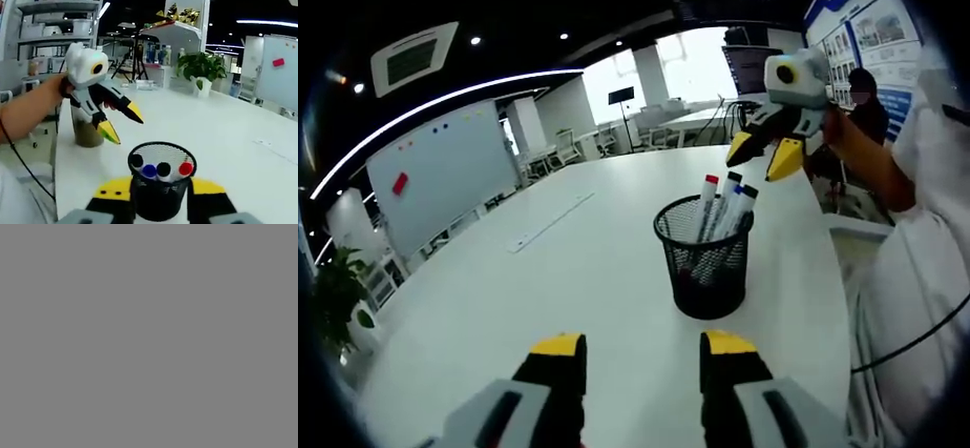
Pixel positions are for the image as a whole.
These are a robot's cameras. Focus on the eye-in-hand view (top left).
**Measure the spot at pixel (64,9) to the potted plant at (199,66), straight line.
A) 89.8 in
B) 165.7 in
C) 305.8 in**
A

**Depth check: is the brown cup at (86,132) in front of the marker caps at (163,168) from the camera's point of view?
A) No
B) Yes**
A

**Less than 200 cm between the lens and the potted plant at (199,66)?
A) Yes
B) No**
A

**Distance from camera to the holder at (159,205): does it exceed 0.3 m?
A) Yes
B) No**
B

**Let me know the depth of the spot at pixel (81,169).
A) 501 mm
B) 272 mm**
B

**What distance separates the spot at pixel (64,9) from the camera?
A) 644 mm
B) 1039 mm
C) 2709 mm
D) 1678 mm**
D

